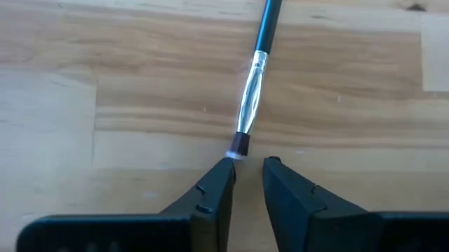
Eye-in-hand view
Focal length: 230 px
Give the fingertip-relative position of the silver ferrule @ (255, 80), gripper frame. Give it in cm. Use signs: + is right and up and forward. (0.2, 3.8, 1.7)
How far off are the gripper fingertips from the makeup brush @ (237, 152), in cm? 0.9
